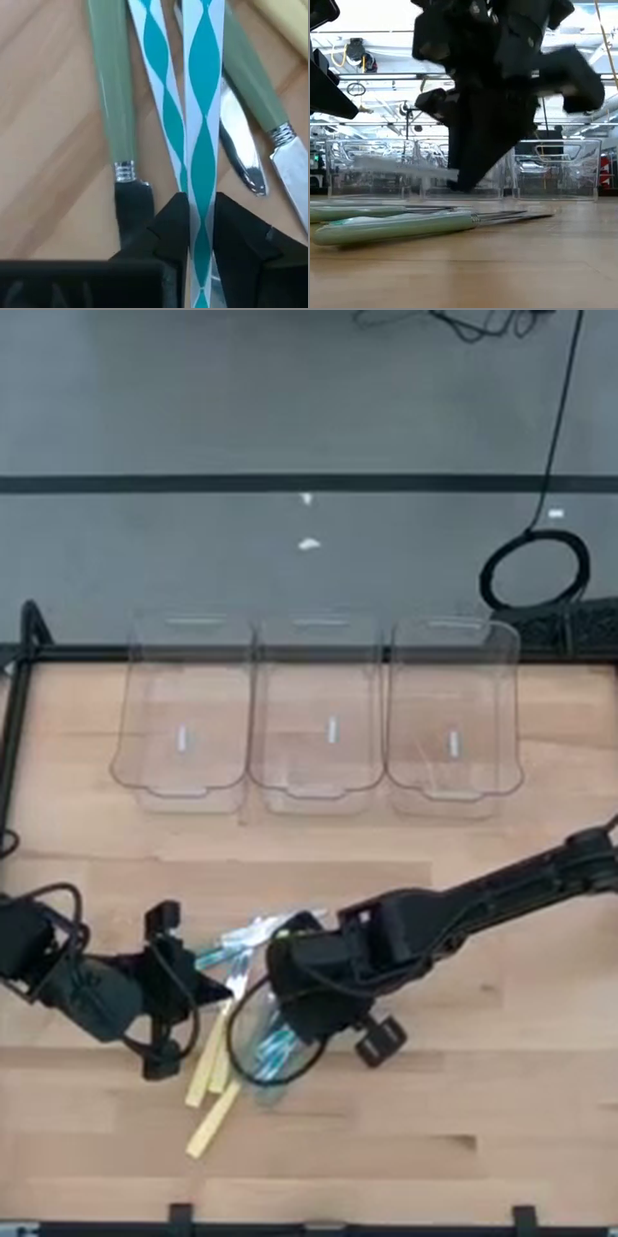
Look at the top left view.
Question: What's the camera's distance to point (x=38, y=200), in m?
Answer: 0.132 meters

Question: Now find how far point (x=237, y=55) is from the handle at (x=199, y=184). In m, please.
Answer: 0.071 meters

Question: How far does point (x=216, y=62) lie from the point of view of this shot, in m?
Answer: 0.081 meters

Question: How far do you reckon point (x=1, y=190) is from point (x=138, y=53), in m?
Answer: 0.091 meters

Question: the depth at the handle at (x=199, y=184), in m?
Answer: 0.088 meters

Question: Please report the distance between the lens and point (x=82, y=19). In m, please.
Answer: 0.136 meters

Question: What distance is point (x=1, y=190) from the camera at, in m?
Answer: 0.132 meters

